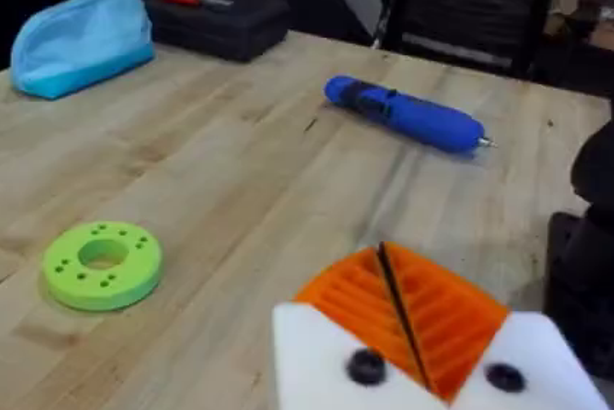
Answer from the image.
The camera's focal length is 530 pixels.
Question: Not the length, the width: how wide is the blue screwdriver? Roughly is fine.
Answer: Just about 4 cm.

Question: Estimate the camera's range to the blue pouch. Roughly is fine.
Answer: It's about 68 cm away.

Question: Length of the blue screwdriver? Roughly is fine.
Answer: 22 cm, roughly.

